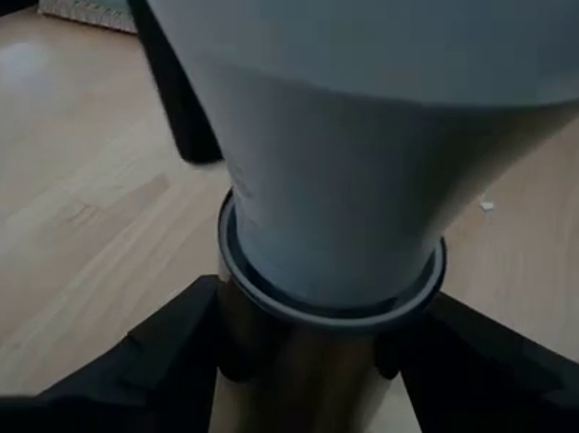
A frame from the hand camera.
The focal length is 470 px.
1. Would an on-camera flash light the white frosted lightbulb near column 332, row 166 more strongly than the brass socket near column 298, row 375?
Yes.
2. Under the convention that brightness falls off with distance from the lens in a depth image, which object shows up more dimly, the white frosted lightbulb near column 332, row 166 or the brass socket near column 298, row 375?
The brass socket.
